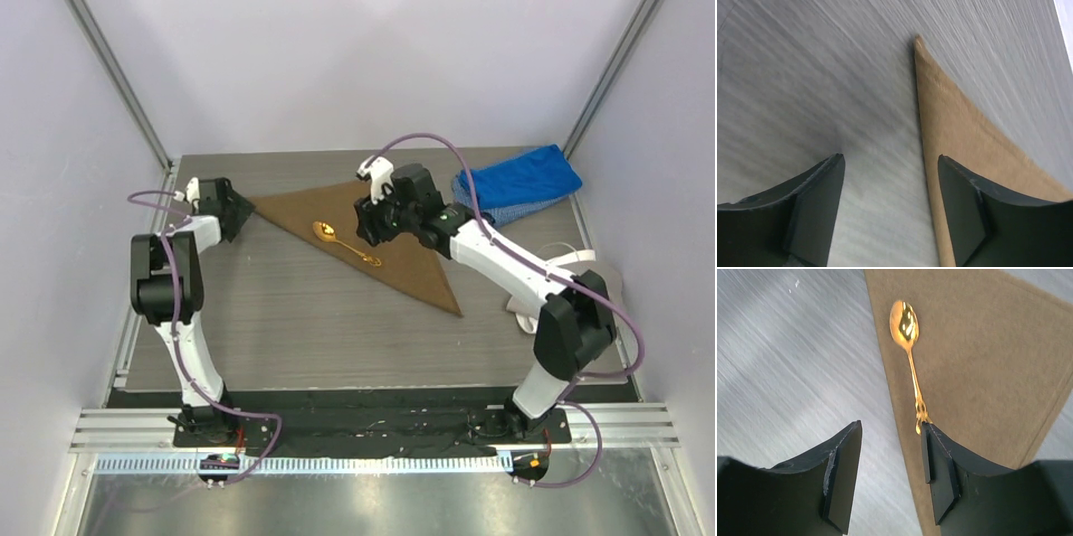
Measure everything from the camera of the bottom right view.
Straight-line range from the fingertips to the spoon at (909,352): 8.2 inches.
